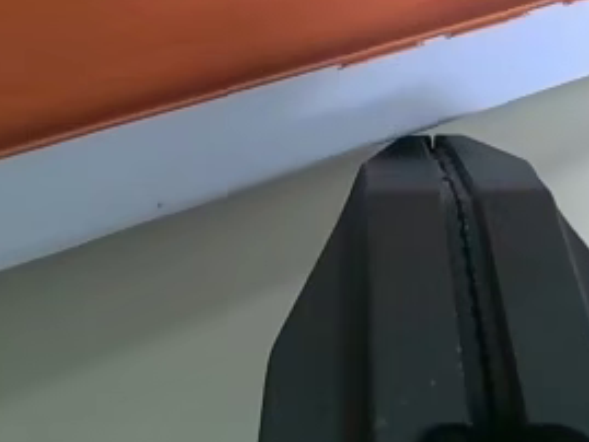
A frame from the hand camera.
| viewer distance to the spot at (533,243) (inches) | 3 |
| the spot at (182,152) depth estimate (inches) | 3 |
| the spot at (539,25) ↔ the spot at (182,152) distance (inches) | 2 |
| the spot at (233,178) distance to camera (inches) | 4 |
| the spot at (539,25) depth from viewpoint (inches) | 4 |
